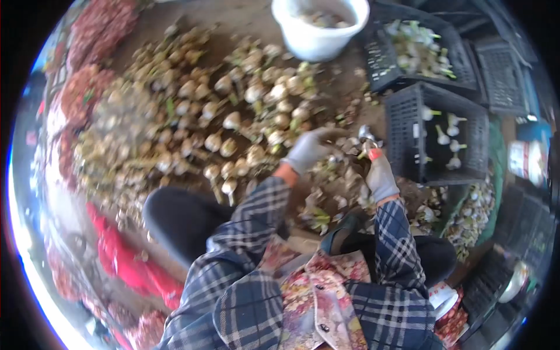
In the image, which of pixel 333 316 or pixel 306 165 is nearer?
pixel 333 316

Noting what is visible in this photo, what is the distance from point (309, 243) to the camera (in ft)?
2.30

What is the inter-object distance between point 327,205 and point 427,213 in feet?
1.56

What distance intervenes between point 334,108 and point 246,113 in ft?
1.05

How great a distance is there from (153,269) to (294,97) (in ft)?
4.03

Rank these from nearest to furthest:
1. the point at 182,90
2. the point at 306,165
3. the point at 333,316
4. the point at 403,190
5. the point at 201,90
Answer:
the point at 333,316
the point at 306,165
the point at 182,90
the point at 201,90
the point at 403,190

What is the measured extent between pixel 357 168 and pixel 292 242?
39.3cm

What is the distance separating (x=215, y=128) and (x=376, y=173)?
1.818 ft

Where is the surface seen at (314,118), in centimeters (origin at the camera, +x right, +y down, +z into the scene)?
(9.3, -21.1, 60.4)

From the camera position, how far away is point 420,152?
1.284ft

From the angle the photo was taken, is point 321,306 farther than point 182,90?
No

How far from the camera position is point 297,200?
676mm

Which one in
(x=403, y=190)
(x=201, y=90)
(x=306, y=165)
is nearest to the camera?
(x=306, y=165)

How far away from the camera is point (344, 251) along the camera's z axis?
1.851 feet

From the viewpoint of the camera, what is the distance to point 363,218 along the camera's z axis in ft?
2.10

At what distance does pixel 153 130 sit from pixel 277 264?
23.96 inches

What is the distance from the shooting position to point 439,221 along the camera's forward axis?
58.0 centimetres

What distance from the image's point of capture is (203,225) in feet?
1.15

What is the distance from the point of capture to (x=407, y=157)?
0.47 metres

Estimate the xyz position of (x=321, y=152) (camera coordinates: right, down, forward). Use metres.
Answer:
(0.071, -0.056, 0.370)

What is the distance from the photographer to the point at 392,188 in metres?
0.35

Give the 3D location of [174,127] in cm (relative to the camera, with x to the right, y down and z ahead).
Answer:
(-43.0, -19.4, 57.3)

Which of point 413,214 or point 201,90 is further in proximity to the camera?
point 413,214
